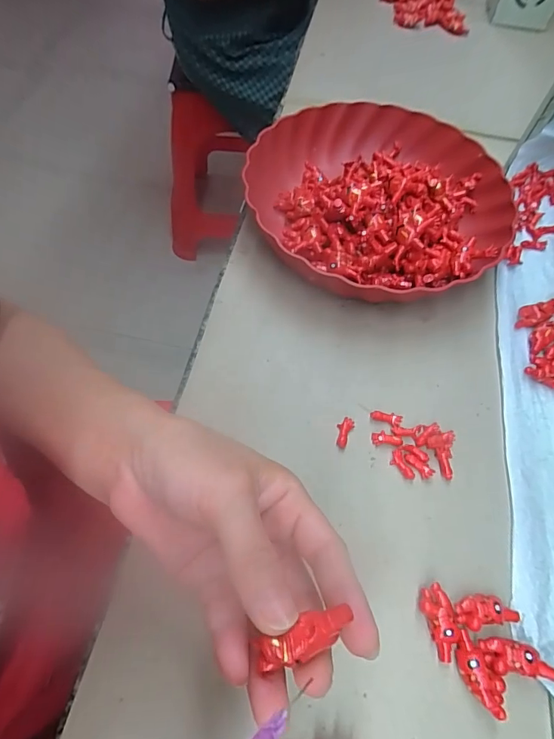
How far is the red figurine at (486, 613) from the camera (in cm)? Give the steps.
Edges: (457, 624), (515, 611)
Actual size ≈ 3.7 cm
Size in the image = sqrt((515 - 457)^2 + (624 - 611)^2) = 59 px
Focal length ≈ 420 px
Depth = focal length * actual size / size in the image = 420 * 3.7 / 59 = 26.3 cm
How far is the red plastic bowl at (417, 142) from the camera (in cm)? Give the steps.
Edges: (246, 201), (513, 201)
Actual size ≈ 25.2 cm
Size in the image = 513 - 246 = 267 px
Depth = focal length * actual size / size in the image = 420 * 25.2 / 267 = 39.6 cm
